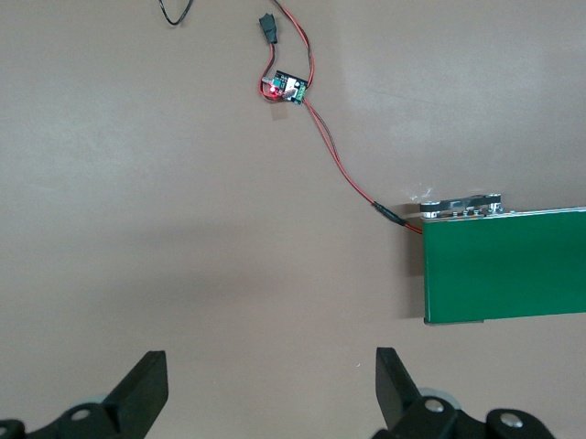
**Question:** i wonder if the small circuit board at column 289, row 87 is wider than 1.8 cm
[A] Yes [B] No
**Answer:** [A] Yes

